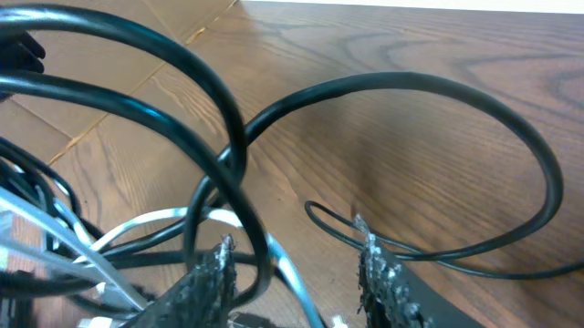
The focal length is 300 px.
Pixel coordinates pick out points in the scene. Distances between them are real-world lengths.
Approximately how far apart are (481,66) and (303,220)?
267 millimetres

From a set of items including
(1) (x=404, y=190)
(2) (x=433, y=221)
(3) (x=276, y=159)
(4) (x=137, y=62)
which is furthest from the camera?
(4) (x=137, y=62)

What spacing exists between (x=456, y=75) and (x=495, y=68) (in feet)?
0.125

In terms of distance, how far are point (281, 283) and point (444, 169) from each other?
0.192 metres

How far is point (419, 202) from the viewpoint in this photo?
275 millimetres

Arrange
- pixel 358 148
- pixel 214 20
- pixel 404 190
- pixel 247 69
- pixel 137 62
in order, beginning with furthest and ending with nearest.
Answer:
1. pixel 214 20
2. pixel 137 62
3. pixel 247 69
4. pixel 358 148
5. pixel 404 190

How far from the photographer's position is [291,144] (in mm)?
398

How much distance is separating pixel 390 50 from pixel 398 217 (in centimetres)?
26.2

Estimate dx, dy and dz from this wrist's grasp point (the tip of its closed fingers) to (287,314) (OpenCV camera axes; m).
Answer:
(-0.001, 0.104, 0.174)

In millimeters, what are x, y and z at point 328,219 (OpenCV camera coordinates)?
(41, 59, 307)

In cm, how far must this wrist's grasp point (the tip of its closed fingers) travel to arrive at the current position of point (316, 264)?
20.2

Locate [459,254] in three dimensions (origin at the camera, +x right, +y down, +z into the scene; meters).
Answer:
(0.136, 0.074, 0.235)

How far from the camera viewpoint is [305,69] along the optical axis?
0.491 m

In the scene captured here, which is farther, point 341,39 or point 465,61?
point 341,39

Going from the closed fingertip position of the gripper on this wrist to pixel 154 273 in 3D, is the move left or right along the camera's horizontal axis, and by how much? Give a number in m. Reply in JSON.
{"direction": "left", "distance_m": 0.170}

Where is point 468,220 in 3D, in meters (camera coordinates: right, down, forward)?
(0.151, 0.049, 0.247)

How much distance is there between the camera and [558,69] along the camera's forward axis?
0.952 feet

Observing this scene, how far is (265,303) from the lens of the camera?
0.284 metres

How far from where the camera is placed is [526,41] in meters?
0.327

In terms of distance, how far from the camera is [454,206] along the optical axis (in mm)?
259

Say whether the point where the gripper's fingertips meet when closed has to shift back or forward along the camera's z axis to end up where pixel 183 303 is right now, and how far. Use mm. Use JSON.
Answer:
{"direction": "back", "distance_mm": 36}

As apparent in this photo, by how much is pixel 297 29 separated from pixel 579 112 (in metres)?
0.462

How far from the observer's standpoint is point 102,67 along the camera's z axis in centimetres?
74.8

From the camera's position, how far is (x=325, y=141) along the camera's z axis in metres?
0.374

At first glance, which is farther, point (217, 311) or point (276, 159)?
point (276, 159)

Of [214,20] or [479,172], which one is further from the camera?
[214,20]

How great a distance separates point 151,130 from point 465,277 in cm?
59.6
